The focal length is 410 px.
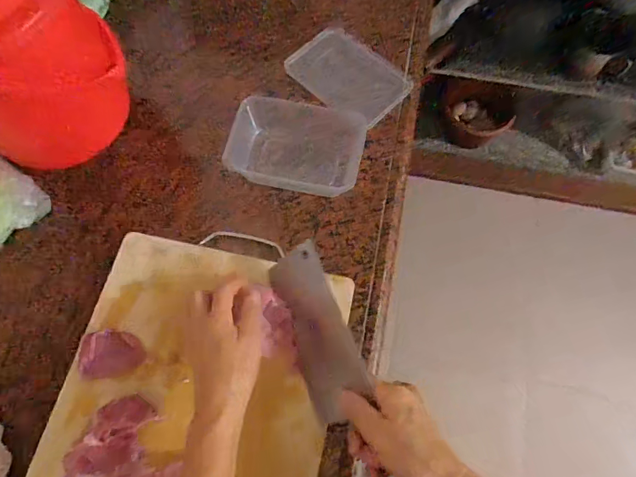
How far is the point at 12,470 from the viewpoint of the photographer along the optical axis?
41.1 cm

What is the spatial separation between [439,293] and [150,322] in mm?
1249

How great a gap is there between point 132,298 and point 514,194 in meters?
1.175

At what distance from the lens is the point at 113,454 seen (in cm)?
38.5

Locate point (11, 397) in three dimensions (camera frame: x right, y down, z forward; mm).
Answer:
(-334, 173, 443)

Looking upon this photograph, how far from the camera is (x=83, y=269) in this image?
491mm

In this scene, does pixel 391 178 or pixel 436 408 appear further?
pixel 436 408

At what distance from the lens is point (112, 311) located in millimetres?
442

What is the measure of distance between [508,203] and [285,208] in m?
1.024

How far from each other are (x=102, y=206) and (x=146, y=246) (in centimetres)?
9.9

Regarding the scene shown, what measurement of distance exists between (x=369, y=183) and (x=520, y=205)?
942mm

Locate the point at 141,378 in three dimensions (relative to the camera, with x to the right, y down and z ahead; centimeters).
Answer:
(-18.6, 14.9, 43.1)

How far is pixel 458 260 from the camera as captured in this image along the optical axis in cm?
145.4

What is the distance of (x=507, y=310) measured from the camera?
4.549 feet

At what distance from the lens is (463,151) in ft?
4.380

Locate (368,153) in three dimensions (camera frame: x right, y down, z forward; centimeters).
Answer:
(6.6, -11.0, 53.0)

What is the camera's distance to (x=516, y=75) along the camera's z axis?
102.1 centimetres

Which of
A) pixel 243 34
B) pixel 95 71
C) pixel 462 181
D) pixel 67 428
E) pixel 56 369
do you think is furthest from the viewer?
pixel 462 181

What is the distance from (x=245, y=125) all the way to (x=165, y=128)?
12.0 cm

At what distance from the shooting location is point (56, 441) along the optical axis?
1.330ft

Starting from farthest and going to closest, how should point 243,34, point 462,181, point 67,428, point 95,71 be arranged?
point 462,181 > point 243,34 > point 95,71 > point 67,428

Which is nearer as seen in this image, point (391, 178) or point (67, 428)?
point (67, 428)

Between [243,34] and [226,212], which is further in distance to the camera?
[243,34]
